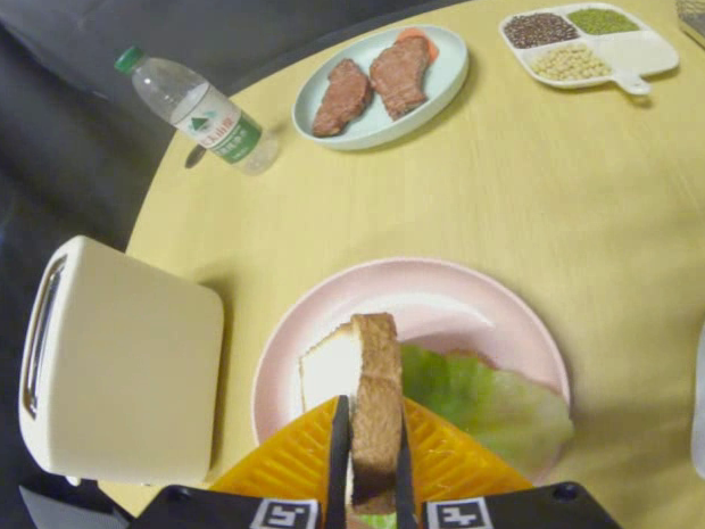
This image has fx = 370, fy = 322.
- Let me know the depth of the cream toaster.
- about 23.2 centimetres
- Locate a pink plate and estimate the distance from the camera (cm).
- (437, 297), 22.9 centimetres
- Find a round yellow table. Give the pixel, then the depth in cm.
- (607, 196), 20.8 centimetres
